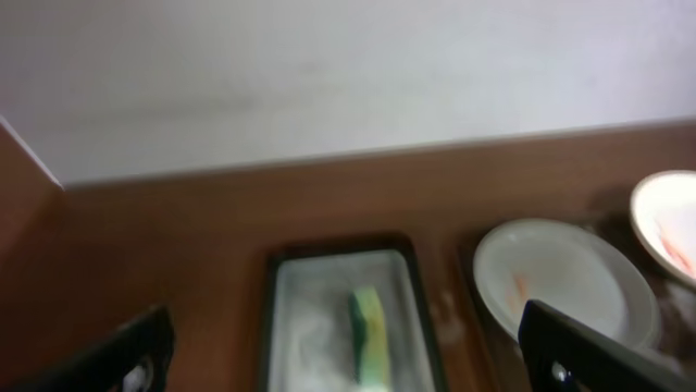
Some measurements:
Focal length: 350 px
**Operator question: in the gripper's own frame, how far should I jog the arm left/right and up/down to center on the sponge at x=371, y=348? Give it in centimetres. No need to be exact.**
right 2, down 21

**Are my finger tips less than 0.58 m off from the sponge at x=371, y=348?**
Yes

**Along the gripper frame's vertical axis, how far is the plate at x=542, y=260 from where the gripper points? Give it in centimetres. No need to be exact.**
down 20

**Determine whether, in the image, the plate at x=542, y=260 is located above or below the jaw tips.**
Above

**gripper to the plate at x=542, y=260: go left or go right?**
right

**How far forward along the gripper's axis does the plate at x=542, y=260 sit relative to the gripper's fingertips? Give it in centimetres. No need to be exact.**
30

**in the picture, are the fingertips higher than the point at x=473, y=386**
Yes

